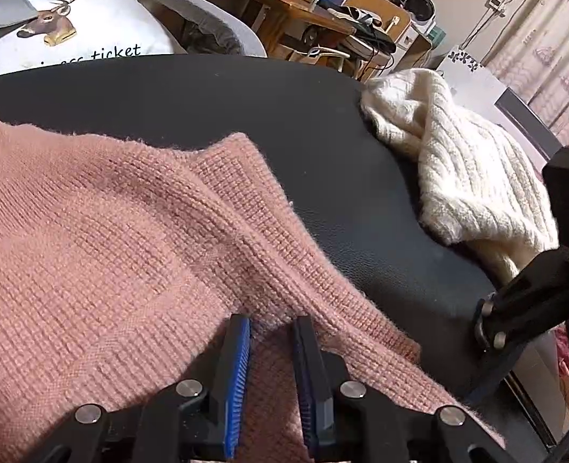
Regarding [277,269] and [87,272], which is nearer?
[87,272]

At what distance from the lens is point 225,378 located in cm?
7.8

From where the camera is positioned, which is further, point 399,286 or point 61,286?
point 399,286

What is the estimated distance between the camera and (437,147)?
32.3 centimetres

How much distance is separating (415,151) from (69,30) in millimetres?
546

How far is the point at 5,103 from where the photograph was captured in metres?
0.143

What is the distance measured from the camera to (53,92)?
0.559 feet

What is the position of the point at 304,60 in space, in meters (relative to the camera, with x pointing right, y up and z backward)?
(0.075, 0.586, -1.027)

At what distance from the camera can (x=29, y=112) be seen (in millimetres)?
150

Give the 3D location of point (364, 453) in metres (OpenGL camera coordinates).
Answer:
(0.016, -0.044, -0.054)

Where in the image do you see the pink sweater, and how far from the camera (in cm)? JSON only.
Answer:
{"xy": [52, 239], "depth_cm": 9.7}

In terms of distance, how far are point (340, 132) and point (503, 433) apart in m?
0.316

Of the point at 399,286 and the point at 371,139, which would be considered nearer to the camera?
the point at 399,286

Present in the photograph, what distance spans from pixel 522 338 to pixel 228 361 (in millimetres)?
172

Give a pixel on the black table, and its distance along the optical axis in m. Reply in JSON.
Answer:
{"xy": [357, 207], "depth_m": 0.249}

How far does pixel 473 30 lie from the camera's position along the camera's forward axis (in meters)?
2.048

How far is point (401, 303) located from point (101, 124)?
22.3 cm

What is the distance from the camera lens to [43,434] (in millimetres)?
57

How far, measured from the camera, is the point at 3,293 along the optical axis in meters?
0.076
